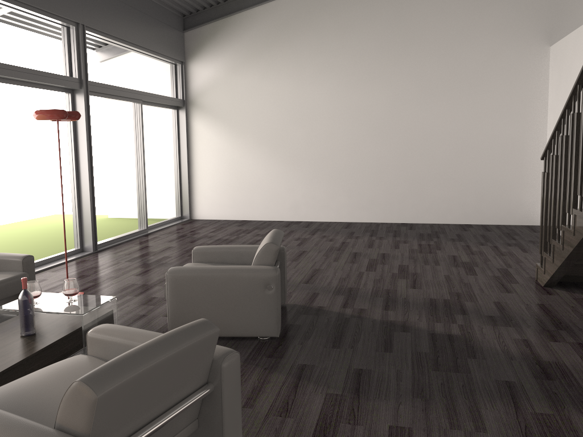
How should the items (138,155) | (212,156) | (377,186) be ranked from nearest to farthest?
(138,155) → (377,186) → (212,156)

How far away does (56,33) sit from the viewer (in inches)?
348

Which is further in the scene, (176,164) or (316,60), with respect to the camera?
(176,164)

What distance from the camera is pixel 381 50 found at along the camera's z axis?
8.97 metres

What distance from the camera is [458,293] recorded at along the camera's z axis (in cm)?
482

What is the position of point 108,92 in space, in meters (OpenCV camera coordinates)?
(-2.66, -1.55, 7.32)

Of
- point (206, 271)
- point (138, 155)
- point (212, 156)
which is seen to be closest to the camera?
point (206, 271)

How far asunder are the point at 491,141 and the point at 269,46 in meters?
4.33

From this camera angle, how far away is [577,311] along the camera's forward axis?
13.9 ft

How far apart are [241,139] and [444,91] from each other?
150 inches

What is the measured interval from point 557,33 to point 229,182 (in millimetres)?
6289

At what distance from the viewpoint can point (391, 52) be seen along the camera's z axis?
8.93 m

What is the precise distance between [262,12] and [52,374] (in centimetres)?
829

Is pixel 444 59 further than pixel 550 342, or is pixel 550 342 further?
pixel 444 59

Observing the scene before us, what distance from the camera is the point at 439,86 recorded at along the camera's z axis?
8818 mm

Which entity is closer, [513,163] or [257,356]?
[257,356]

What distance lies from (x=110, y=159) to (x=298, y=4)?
4.85 meters

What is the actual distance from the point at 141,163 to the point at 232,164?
6.36 feet

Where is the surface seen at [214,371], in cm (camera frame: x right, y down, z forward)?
(-32, 73, 213)

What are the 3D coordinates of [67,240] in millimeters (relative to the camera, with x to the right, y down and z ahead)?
(-3535, 654, 7960)

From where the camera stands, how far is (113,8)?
24.1ft

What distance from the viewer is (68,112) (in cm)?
476

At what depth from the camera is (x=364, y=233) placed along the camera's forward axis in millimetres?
8162
